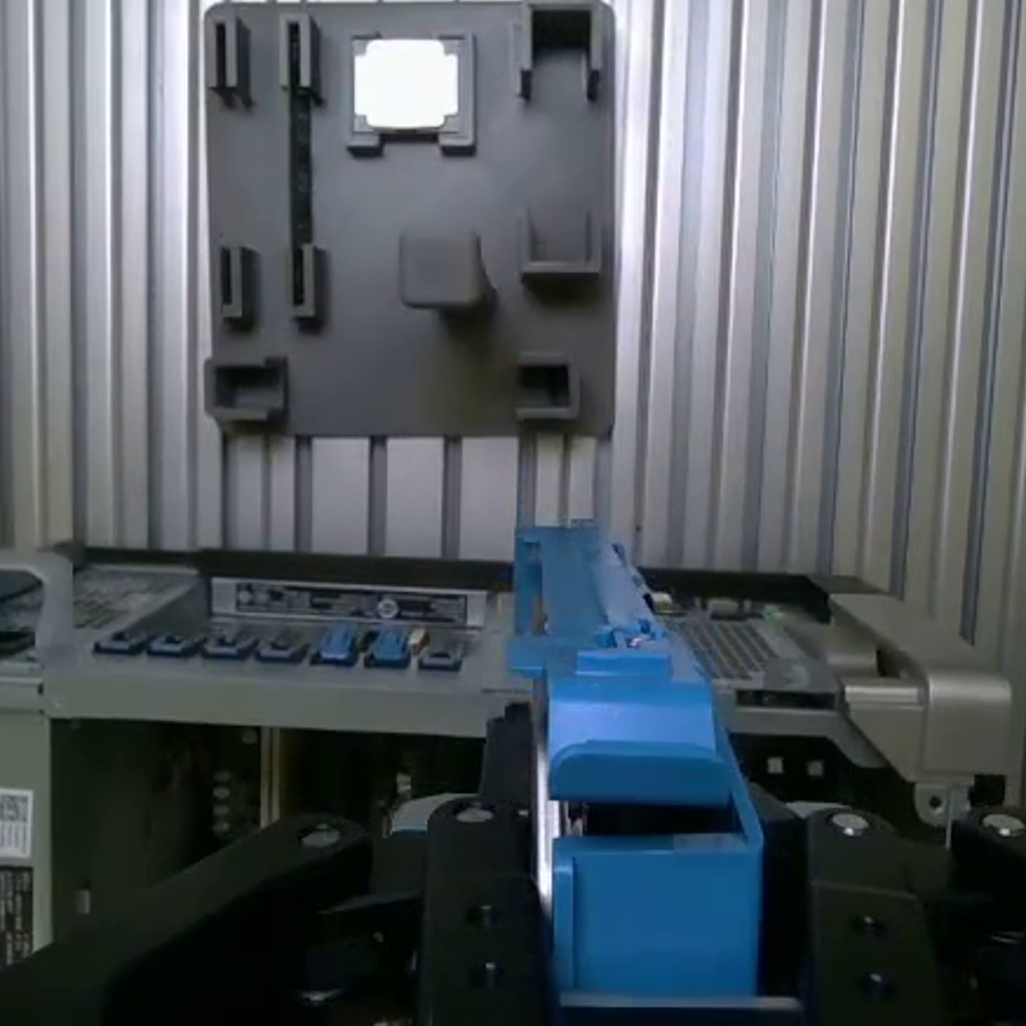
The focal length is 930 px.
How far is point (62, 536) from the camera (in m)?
0.486
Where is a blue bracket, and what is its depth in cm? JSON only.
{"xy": [656, 909], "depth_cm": 10.4}
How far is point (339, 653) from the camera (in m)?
0.347
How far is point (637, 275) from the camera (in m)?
0.477
